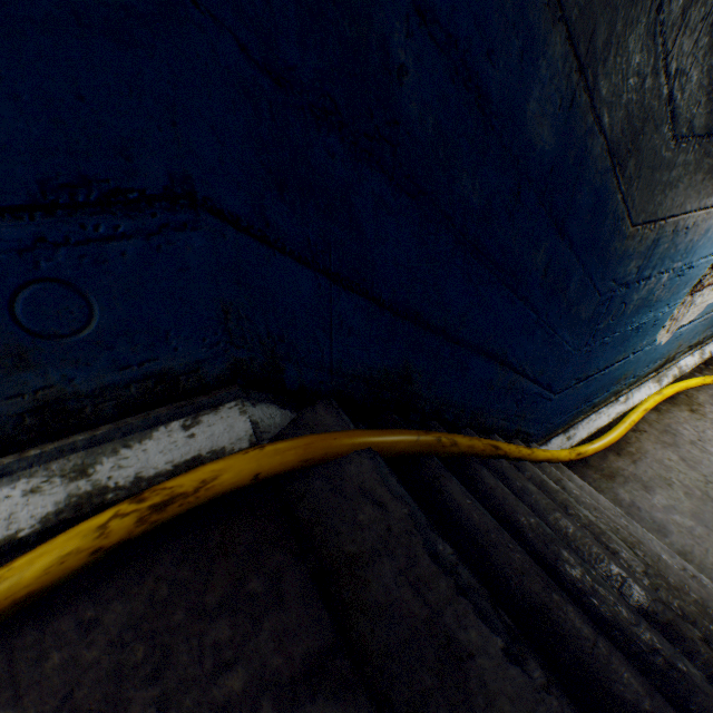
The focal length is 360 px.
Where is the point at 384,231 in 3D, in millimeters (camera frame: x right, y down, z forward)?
(72, -319, 908)

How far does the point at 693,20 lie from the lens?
42.9 inches

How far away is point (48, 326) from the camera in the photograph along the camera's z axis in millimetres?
641

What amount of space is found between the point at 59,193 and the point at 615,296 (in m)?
2.23

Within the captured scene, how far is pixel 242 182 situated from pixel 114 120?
0.68 ft

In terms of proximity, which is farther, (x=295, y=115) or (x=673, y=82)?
(x=673, y=82)

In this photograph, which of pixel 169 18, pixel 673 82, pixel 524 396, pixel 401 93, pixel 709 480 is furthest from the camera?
pixel 709 480

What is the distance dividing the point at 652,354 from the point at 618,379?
42 cm

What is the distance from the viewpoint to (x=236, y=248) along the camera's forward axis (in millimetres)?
741

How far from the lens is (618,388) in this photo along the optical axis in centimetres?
277

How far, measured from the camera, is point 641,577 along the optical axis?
4.47 ft

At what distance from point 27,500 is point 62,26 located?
2.71 feet

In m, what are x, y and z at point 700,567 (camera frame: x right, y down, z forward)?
(1.86, 1.14, 1.93)

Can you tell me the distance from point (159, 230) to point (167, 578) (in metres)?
0.67

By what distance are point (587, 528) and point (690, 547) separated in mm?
1096

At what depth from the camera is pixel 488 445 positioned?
144cm

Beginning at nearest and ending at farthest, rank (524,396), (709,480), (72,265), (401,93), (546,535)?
(72,265), (401,93), (546,535), (524,396), (709,480)

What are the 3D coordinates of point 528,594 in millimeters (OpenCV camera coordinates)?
(400, 552, 828)

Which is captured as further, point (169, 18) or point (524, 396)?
point (524, 396)

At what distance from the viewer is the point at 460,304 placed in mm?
1221

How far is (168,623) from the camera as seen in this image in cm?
64

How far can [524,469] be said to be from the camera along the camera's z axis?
1.75 m
